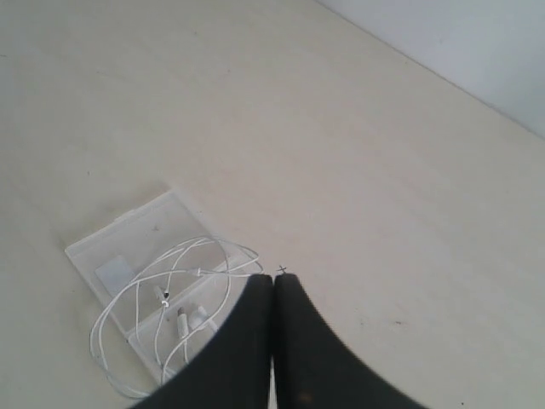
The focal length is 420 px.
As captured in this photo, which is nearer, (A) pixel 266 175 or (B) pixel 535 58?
(A) pixel 266 175

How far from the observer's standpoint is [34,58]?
19.78 inches

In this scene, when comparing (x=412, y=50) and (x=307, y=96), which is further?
(x=412, y=50)

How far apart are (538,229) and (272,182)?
0.949ft

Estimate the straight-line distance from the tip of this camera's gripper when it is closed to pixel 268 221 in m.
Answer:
0.28

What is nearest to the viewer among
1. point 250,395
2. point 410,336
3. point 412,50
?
point 250,395

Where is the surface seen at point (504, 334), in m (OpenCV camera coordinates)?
(0.204, 0.127, 0.370)

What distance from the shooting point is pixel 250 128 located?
18.86 inches

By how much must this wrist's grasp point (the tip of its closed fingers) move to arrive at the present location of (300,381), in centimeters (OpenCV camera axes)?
(0.3, -0.3, -5.2)

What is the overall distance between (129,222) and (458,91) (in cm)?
46.6

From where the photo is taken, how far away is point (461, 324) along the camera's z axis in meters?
0.37

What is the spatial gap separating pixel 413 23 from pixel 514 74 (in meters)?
0.15

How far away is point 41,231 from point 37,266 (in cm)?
3.4

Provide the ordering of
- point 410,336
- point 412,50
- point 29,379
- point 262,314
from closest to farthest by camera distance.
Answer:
point 262,314 → point 29,379 → point 410,336 → point 412,50

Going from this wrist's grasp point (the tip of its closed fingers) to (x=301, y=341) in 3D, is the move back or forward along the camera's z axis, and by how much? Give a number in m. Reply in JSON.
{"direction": "back", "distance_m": 0.038}

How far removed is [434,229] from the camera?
0.43 metres

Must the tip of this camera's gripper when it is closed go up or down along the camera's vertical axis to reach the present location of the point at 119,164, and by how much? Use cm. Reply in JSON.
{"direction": "up", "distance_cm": 5.8}

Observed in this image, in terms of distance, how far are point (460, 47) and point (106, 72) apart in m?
0.45

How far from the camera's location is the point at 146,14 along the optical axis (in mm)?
590

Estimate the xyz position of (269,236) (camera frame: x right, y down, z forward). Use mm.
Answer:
(-2, 45, 395)

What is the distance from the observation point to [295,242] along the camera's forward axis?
39.5 centimetres

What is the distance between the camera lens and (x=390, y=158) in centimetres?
48.4

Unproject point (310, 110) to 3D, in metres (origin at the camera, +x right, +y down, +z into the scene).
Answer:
(0.048, -0.096, 0.514)

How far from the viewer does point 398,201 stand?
0.45 m

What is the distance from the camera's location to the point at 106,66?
0.51 metres

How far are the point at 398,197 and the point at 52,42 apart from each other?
45.6 centimetres

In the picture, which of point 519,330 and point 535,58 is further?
point 535,58
